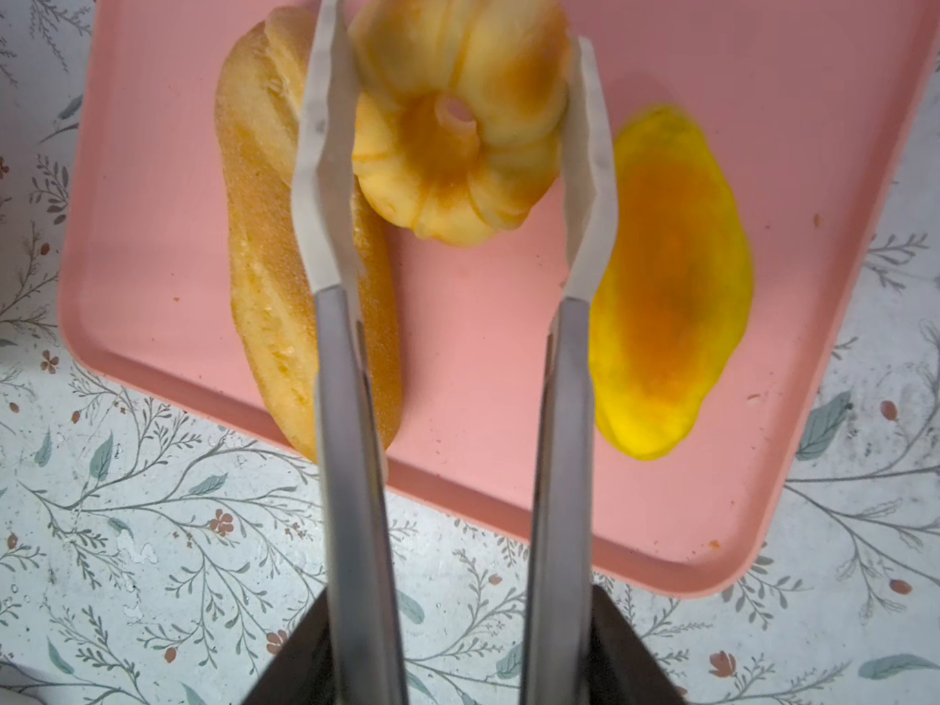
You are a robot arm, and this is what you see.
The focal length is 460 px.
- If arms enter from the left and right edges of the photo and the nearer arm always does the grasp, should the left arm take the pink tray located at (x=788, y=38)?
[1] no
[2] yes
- 1
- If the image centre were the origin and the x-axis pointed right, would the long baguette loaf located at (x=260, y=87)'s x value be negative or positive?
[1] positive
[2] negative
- 2
